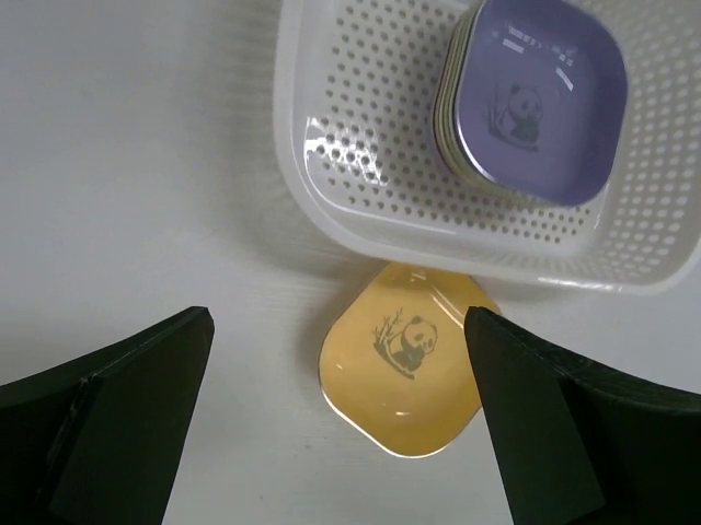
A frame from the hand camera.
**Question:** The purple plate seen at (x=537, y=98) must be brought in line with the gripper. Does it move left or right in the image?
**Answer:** left

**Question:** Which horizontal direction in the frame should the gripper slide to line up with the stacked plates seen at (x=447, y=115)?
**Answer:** right

